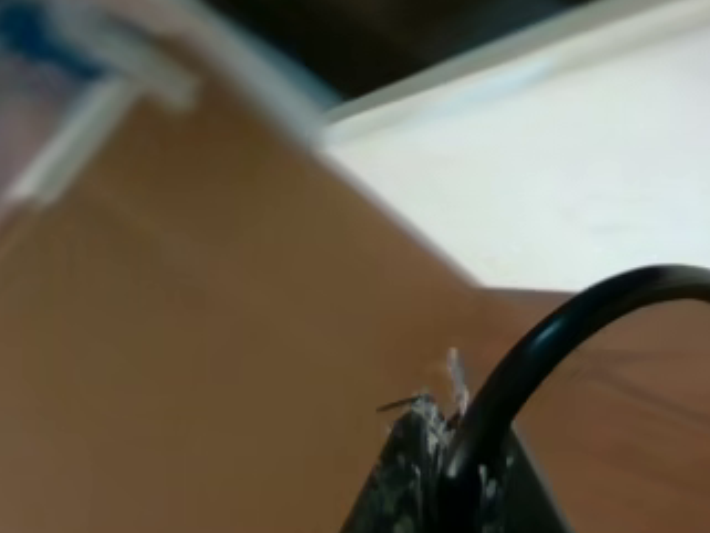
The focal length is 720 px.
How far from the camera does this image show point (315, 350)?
1.042 meters

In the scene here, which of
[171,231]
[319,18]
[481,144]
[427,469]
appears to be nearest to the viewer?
[427,469]

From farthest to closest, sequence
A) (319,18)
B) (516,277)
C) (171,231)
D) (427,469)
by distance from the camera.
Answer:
(516,277), (171,231), (319,18), (427,469)

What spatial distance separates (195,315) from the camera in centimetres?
97.2

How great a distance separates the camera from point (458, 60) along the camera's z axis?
752 millimetres

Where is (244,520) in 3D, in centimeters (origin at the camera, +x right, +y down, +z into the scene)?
(-14.2, 33.6, 100.3)

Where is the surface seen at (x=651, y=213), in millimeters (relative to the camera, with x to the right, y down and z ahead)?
(298, -53, 689)

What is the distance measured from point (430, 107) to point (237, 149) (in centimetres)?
32.5

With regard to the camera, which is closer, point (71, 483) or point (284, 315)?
point (71, 483)

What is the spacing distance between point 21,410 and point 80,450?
0.273ft

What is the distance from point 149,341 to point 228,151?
26.9 cm

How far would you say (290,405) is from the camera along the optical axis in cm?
102.6

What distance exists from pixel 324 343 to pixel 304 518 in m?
0.242

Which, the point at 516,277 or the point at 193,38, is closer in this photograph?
the point at 193,38

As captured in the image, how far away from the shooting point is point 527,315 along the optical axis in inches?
40.72

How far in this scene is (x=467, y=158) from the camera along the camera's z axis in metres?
0.812

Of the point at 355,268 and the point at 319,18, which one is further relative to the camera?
the point at 355,268

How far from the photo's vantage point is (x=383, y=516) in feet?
0.238

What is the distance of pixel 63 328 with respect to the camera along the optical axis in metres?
0.910

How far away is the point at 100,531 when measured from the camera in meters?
0.929

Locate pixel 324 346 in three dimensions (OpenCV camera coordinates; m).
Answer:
(-0.040, 0.111, 1.047)

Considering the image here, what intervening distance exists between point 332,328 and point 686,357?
0.491 m

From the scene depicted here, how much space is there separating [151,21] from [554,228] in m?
0.588
